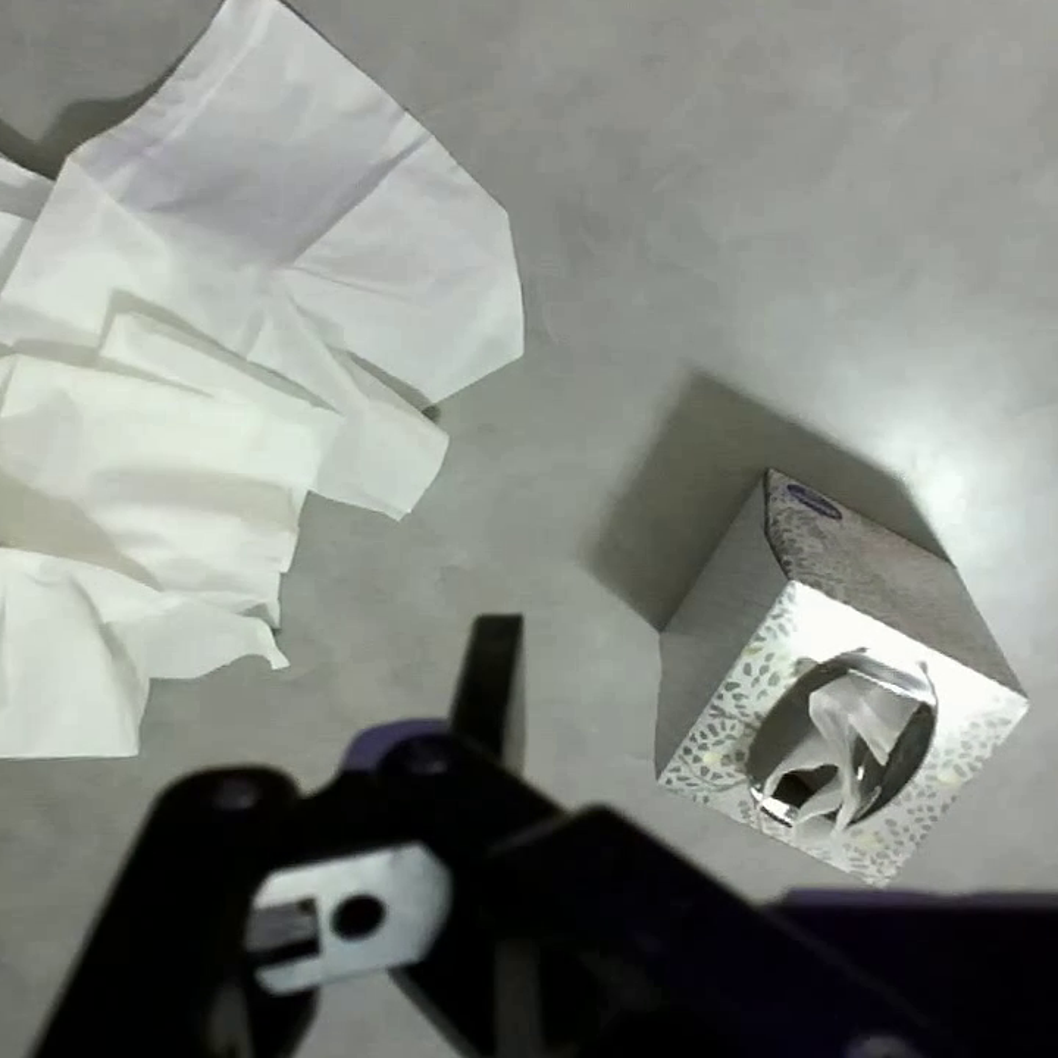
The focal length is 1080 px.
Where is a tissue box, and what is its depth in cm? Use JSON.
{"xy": [816, 589], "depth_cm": 41.4}
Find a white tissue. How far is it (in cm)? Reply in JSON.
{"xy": [156, 310], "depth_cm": 48.8}
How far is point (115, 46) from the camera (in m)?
0.481
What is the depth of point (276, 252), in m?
0.476
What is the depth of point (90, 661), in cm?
48.5
